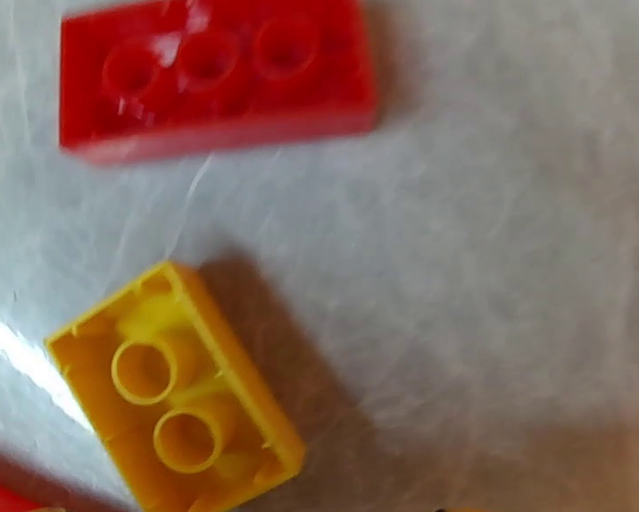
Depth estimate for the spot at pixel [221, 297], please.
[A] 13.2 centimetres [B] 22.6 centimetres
A
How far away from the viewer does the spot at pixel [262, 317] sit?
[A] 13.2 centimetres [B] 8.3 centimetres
A
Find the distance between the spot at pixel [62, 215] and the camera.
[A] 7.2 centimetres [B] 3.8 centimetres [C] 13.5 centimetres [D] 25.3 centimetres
C
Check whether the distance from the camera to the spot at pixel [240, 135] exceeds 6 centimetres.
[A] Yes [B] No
A
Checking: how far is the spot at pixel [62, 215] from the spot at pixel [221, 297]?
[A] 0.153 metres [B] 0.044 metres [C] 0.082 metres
B
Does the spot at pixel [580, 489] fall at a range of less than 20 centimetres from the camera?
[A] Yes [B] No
A
